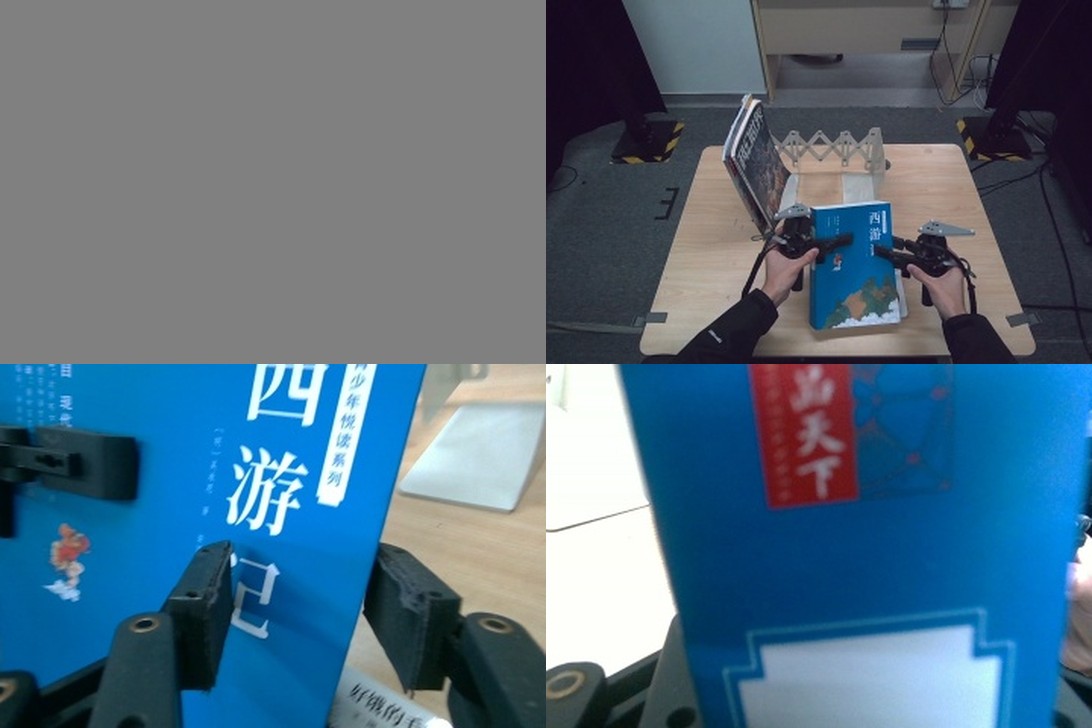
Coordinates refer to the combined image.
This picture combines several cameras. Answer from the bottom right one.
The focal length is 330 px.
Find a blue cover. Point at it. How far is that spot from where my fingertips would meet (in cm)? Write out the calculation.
Where the fingertips would meet: at (814, 567), depth ~ 11.4 cm
Blue cover: at (889, 539), depth ~ 4.2 cm
Ahead = object depth - fingertip depth = 4.2 - 11.4 = -7.2 cm
Right of the fingertips ~ 0.3 cm
Down from the fingertips ~ -0.8 cm
Straight-line distance = sqrt(ahead**2 + right**2 + down**2) = sqrt((-7.2)**2 + 0.3**2 + (-0.8)**2) = 7.3 cm
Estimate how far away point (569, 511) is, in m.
0.23
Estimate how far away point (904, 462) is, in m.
0.04
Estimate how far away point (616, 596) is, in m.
0.21
